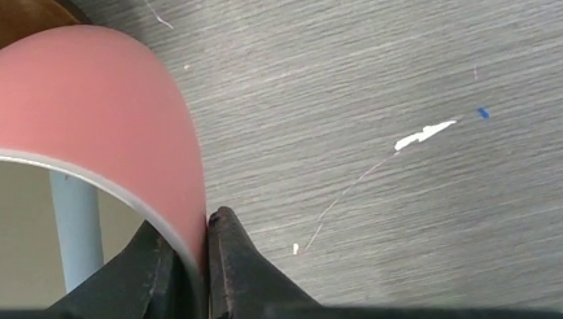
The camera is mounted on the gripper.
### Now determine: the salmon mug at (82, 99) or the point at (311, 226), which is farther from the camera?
The point at (311, 226).

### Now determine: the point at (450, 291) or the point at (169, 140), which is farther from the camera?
The point at (450, 291).

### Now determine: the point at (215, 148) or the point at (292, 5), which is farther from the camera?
The point at (215, 148).

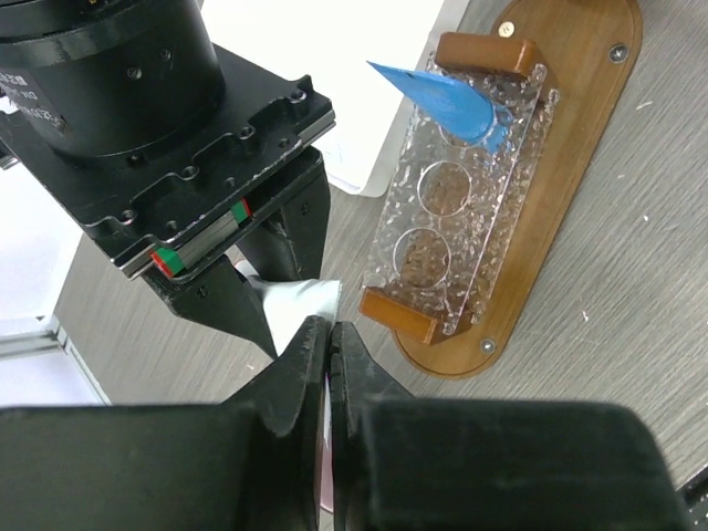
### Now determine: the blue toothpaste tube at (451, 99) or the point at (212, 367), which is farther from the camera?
The point at (212, 367).

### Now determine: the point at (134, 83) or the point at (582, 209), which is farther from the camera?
The point at (582, 209).

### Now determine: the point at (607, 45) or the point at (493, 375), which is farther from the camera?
The point at (493, 375).

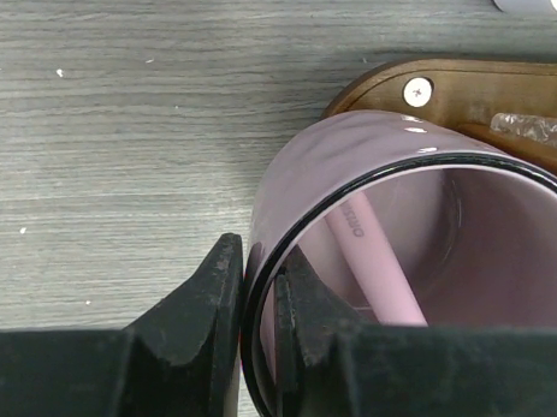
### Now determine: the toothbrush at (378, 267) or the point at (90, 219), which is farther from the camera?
The point at (90, 219).

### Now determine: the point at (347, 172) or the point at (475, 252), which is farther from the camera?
The point at (475, 252).

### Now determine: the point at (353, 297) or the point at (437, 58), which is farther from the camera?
The point at (437, 58).

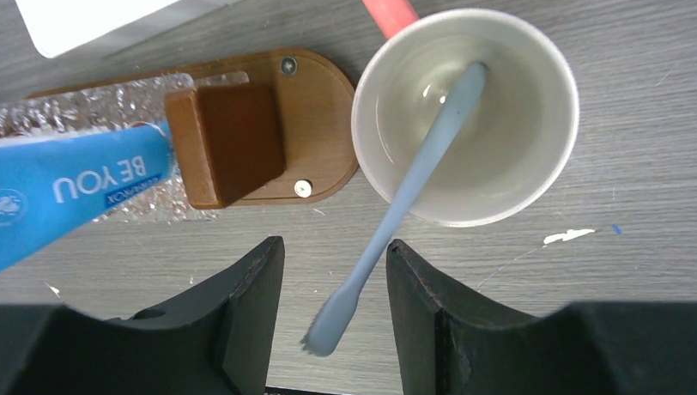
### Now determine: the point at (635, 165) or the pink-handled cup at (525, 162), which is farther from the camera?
The point at (635, 165).

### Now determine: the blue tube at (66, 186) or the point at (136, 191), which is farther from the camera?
The point at (136, 191).

